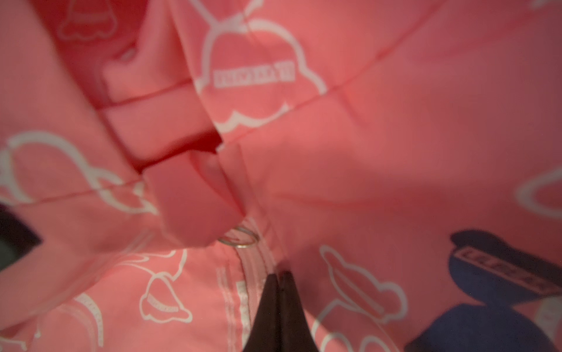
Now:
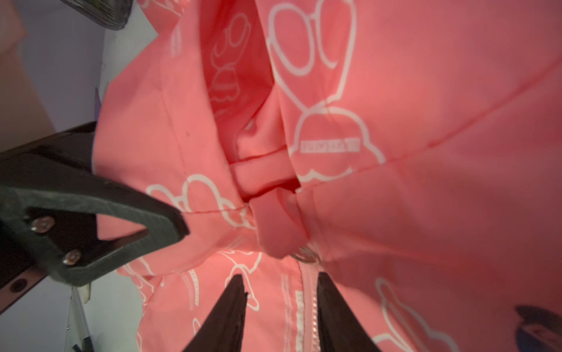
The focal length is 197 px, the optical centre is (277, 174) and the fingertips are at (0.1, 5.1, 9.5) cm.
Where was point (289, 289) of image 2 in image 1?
[228, 283]
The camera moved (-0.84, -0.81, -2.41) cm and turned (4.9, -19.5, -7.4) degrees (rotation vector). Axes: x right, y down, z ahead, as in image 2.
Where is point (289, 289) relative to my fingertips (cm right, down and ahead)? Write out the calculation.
In image 1: (228, 283)
Lens distortion: small, but non-square pixels can throw off triangulation
Depth by eye ~ 12.8 cm
Right of the camera ~ 0.7 cm
Down from the camera ~ 7.0 cm
From the fingertips = (right, down, depth) - fingertips = (0.7, 7.0, 12.8) - (0.1, 5.1, 9.5) = (0.6, 1.9, 3.3) cm
Between the fingers? no
